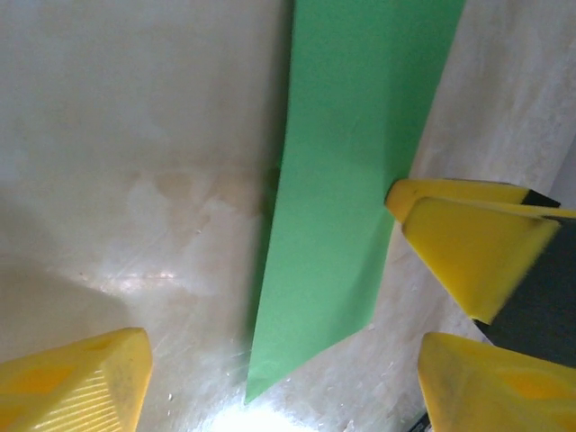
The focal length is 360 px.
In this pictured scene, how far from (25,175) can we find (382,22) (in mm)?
117

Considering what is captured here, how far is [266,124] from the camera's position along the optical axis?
104 millimetres

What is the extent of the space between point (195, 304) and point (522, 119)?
31.5 cm

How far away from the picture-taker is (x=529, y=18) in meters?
0.22

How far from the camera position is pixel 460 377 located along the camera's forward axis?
73 mm

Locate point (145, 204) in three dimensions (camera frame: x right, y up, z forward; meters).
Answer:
(-0.033, 0.003, 0.086)

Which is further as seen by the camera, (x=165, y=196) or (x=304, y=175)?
(x=304, y=175)

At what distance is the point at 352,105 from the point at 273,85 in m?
0.04

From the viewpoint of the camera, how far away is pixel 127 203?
83 mm

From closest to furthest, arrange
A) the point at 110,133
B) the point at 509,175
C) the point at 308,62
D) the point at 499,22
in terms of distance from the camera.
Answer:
the point at 110,133
the point at 308,62
the point at 499,22
the point at 509,175

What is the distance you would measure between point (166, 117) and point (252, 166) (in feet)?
0.10

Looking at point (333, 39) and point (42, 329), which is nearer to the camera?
point (42, 329)

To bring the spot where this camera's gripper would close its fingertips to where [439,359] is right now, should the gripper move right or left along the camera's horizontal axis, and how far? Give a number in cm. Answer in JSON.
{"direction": "right", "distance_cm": 3.6}

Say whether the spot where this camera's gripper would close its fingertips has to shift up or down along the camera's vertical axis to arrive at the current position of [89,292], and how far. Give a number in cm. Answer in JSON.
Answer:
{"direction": "up", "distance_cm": 1.7}

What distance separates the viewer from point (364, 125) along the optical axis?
0.14 meters

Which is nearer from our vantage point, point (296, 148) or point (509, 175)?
point (296, 148)

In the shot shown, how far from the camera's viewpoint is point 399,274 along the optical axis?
0.22 metres

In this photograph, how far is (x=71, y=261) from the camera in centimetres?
7.9

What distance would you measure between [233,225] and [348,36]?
71 millimetres

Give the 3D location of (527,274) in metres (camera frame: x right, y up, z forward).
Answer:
(0.065, -0.015, 0.093)

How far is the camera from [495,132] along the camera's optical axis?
0.26 meters

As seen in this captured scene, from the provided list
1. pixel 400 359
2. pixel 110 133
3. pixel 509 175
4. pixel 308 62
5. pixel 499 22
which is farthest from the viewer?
pixel 509 175

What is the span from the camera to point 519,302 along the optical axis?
0.311 ft

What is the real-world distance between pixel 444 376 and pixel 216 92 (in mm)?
86

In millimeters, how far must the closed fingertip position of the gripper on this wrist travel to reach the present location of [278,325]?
52

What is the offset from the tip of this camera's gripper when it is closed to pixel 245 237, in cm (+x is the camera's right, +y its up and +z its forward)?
(-1.3, 2.8, 2.1)

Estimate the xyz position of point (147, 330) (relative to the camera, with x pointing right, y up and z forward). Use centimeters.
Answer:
(-3.8, -3.2, 10.0)
